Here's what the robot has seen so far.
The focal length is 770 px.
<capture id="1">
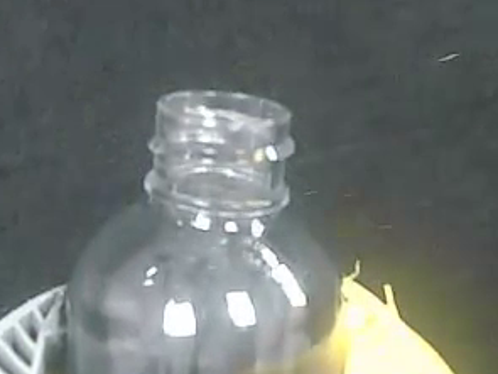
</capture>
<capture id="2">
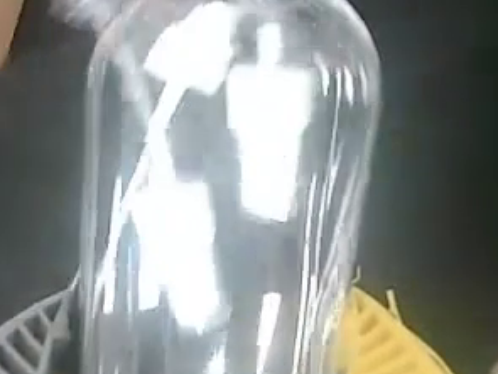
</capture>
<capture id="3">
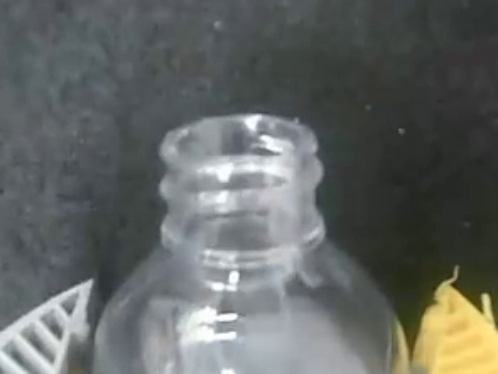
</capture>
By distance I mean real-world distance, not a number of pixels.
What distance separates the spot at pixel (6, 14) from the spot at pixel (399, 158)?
My estimate is 0.06 metres.
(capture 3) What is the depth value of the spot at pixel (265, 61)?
Looks like 0.11 metres.
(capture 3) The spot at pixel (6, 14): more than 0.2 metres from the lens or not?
no
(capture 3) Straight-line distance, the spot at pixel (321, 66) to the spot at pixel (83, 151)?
It's about 0.04 metres.
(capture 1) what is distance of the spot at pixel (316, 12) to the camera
The spot at pixel (316, 12) sits about 0.21 metres away.
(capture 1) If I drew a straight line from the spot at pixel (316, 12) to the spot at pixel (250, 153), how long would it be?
approx 0.11 metres
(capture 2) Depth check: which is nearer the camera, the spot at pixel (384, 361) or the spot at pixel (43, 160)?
Pretty sure it's the spot at pixel (384, 361).
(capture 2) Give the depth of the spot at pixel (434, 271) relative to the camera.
About 0.22 metres.
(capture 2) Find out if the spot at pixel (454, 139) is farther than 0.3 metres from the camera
no
